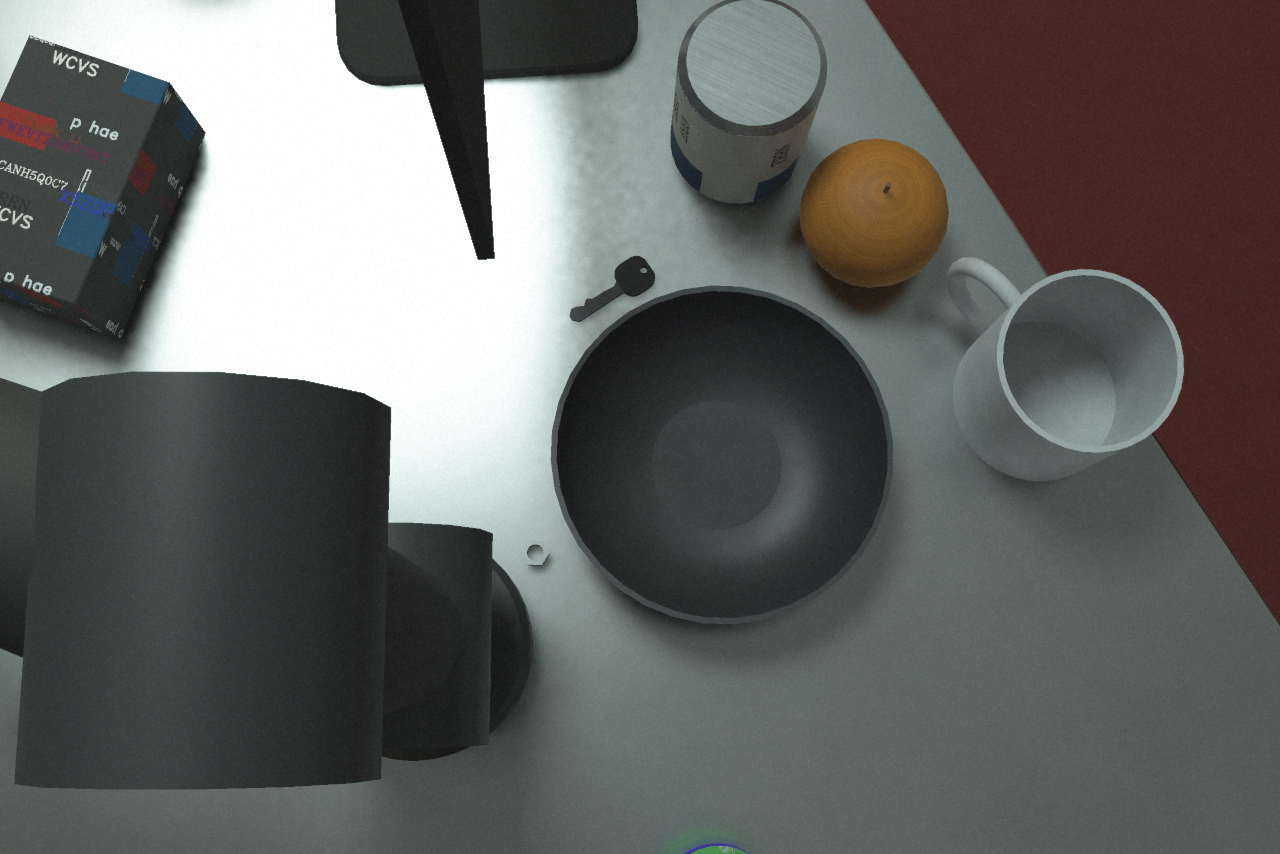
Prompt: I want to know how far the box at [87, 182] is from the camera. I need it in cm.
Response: 76.6 cm

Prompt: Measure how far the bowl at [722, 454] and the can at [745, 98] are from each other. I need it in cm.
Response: 19.1 cm

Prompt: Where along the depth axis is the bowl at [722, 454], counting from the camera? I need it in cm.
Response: 81.6 cm

